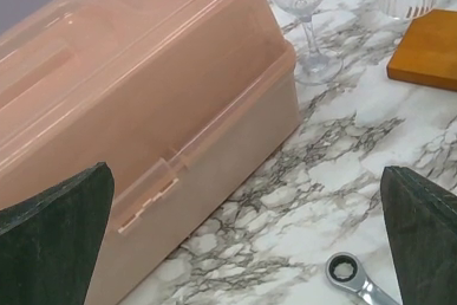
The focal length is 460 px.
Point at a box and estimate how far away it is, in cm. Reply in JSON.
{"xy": [154, 71], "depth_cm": 37.9}
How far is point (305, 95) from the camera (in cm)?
59.1
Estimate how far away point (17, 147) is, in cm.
33.9
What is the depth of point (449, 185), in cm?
45.7
